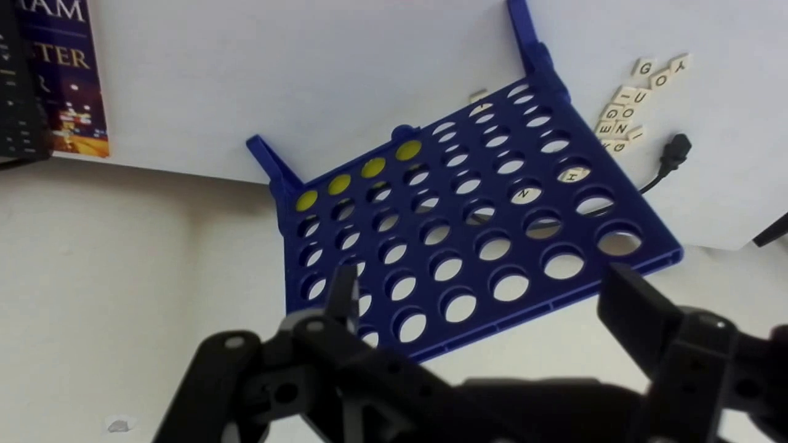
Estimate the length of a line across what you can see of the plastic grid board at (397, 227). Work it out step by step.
True span ≈ 25.1 cm
Edges: (285, 268), (605, 151)
Apparent span = √((605 − 285)² + (268 − 151)²) = 341 px
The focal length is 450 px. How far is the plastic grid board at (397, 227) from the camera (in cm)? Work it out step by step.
Distance from the camera = focal length × true span ÷ apparent span = 450 × 25.1 ÷ 341 = 33.1 cm
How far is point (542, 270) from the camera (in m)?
0.271
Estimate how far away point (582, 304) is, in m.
0.656
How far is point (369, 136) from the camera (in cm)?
44.7
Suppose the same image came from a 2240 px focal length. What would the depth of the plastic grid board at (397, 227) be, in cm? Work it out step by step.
Distance from the camera = focal length × true span ÷ apparent span = 2240 × 25.1 ÷ 341 = 164.9 cm
